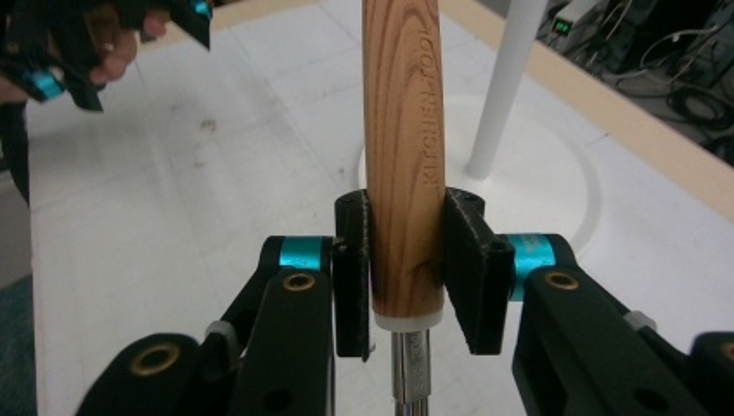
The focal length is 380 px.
Next: depth of the surface at (691, 82) minus depth of the whisk at (402, 163). Roughly is fine.
1279 millimeters
What is the distance between the camera and the surface at (435, 65)? Roughly is fine.
99 millimeters
Let me know the depth of the surface at (232, 163). Roughly is fine.
354 millimeters
Estimate the camera's range to the surface at (64, 175). Roughly is fine.
354 millimeters
distance from the surface at (232, 163) to the whisk at (402, 163)? Roughly is fine.
290 millimeters
